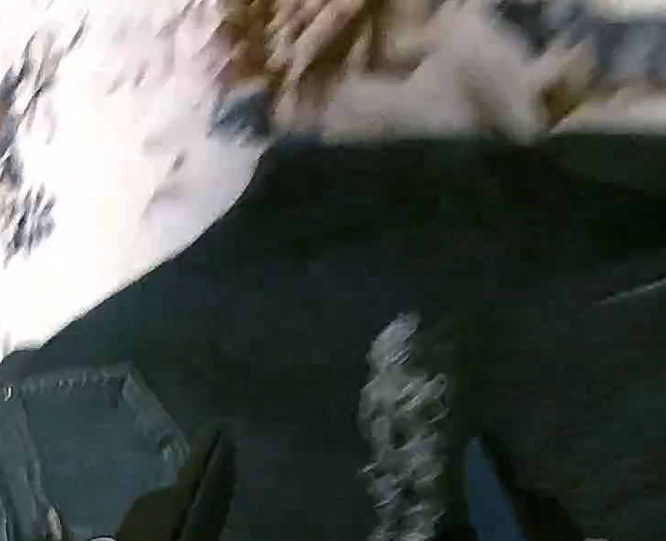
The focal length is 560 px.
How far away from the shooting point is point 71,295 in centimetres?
38.2

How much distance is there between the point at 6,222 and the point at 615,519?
0.53 meters

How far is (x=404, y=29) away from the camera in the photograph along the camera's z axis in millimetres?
250

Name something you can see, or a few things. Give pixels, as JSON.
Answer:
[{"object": "frayed leg hem", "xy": [405, 472]}]

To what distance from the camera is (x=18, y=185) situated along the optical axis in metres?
0.46

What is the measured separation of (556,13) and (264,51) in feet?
0.54

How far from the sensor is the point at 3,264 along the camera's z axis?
46.4 centimetres

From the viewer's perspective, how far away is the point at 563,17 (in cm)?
20.5

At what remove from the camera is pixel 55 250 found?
40.4cm

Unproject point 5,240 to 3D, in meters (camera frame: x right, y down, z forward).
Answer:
(-0.314, -0.032, 0.465)

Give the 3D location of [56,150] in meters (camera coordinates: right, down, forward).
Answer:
(-0.238, -0.105, 0.426)

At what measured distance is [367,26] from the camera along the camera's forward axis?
261 mm

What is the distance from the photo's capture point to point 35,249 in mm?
425
